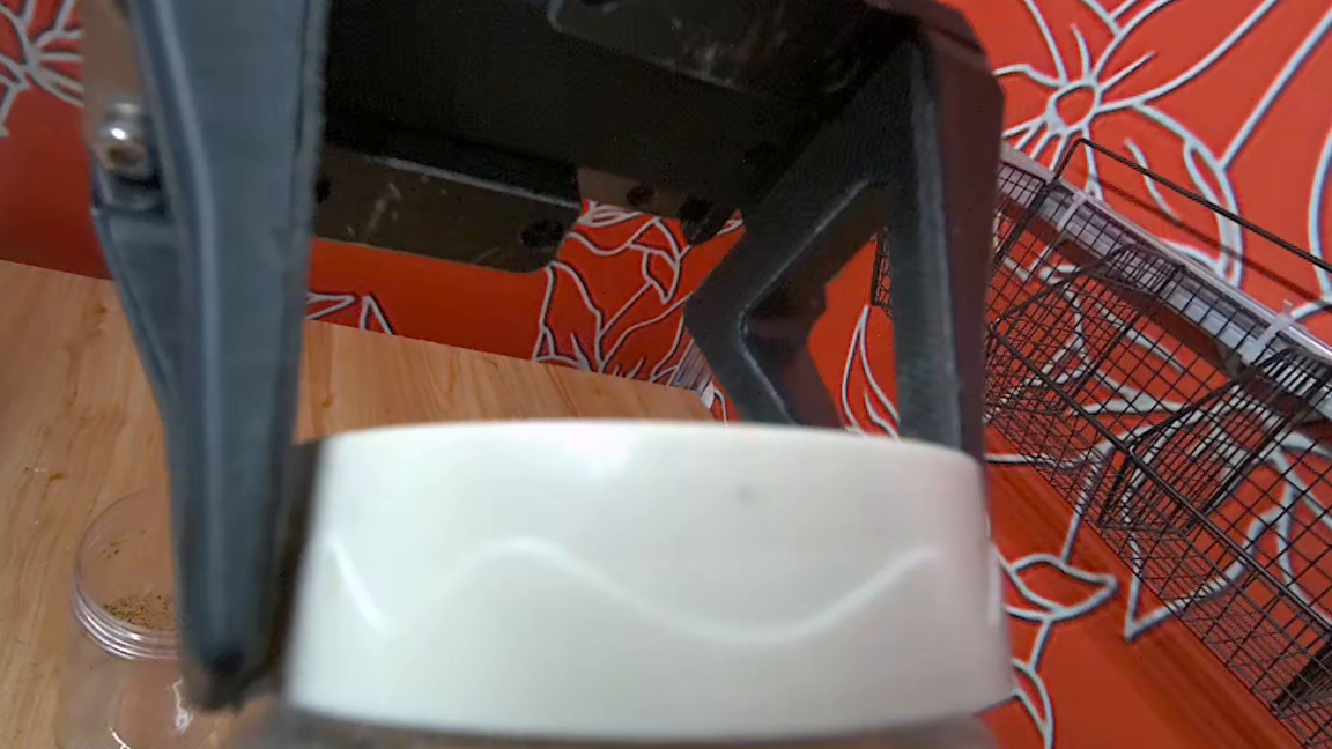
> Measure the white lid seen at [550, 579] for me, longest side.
My estimate is 0.066 m.
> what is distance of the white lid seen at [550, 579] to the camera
I'd say 0.061 m.
